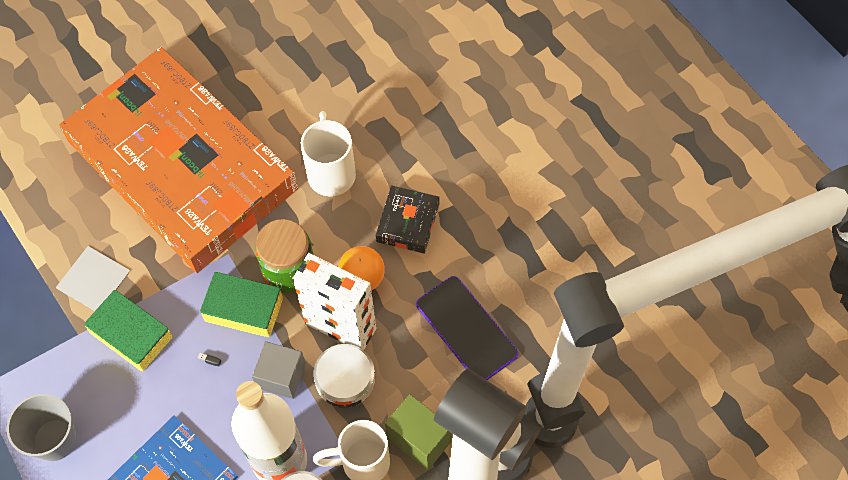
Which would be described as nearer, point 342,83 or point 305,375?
point 305,375

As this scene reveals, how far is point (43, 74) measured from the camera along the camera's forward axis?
198.4cm

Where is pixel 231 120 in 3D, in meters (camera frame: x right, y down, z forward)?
(-0.291, -0.181, 1.880)

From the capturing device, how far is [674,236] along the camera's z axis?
6.069 feet

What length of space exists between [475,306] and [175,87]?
0.573 m

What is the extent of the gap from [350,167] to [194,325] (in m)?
0.325

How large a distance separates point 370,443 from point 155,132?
57.4cm

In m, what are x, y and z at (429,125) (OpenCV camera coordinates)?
(0.009, -0.178, 1.935)

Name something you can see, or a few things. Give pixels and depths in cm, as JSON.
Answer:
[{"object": "block", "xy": [417, 432], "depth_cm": 165.2}, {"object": "sponge", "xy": [128, 330], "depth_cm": 175.9}]

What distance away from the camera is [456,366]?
176.9 cm

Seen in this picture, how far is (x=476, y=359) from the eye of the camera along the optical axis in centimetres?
176.4

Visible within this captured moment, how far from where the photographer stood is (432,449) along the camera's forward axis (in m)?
1.642

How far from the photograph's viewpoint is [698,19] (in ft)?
9.800

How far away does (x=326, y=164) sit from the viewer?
1795 mm

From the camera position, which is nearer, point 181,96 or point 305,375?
point 305,375

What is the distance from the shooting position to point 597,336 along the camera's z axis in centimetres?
134.6

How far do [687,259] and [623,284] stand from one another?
8.7cm
